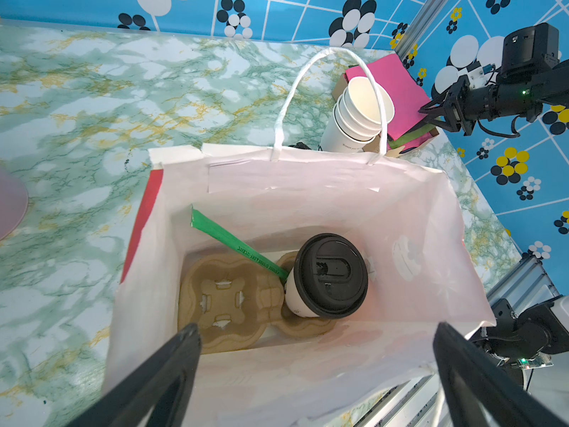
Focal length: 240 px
fingertips to the green straw seen at (200, 223) along approach axis: 92 millimetres
L/R offset to the green straw seen at (200, 223): 85 millimetres left
